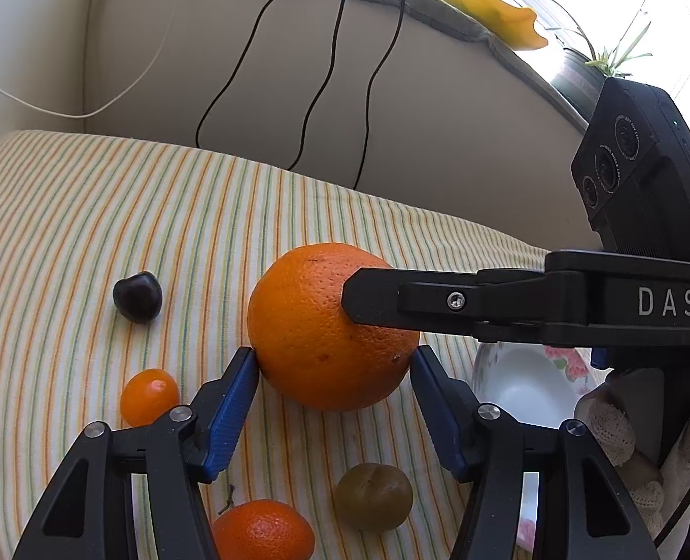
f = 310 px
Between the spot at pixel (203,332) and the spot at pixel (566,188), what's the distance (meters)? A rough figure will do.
0.65 m
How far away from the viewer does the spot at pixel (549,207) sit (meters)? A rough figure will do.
0.52 m
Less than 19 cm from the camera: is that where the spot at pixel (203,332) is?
yes
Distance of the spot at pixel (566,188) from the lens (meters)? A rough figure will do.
0.49 m
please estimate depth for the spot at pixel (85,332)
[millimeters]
108 mm
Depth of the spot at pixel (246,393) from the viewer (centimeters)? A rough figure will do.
10 cm
